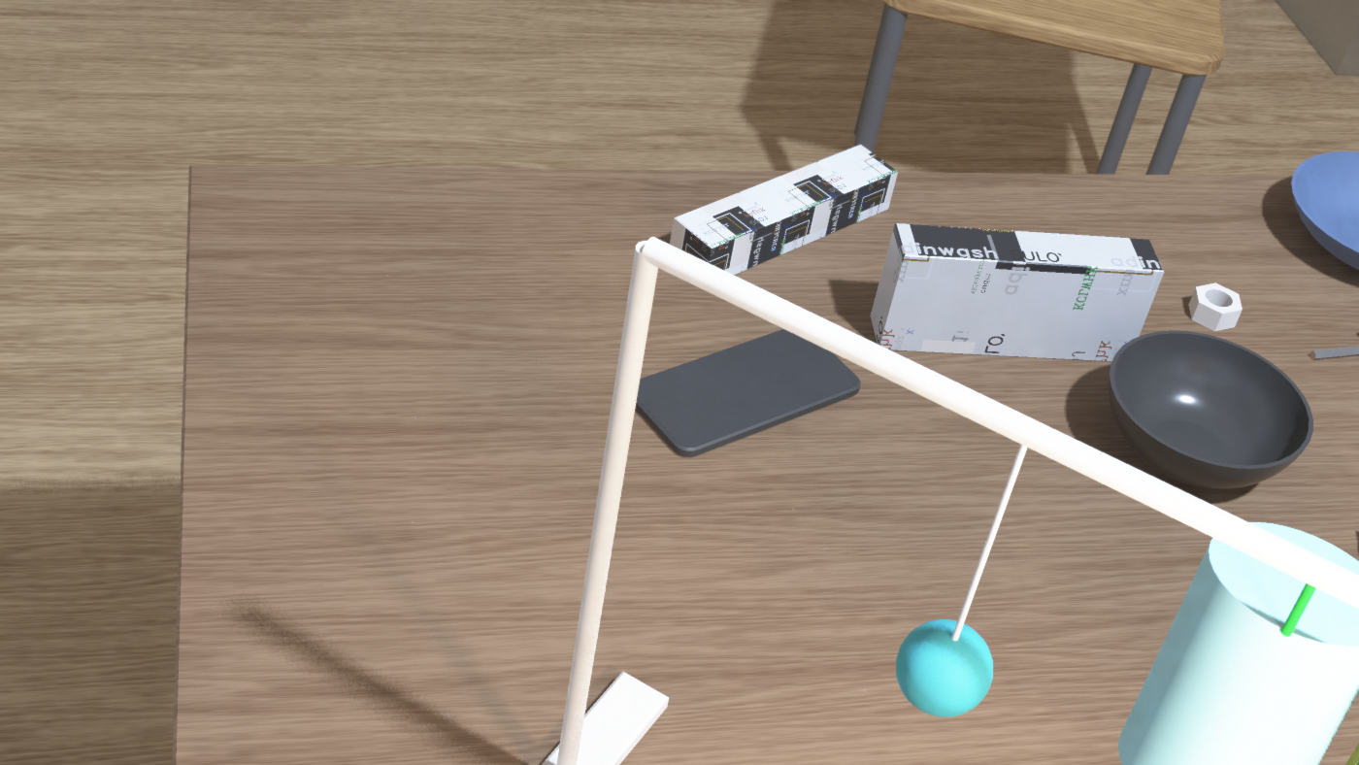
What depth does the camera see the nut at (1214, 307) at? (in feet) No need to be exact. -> 4 feet
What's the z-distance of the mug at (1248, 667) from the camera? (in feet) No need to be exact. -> 2 feet
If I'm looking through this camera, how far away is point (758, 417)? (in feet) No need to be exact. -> 4 feet
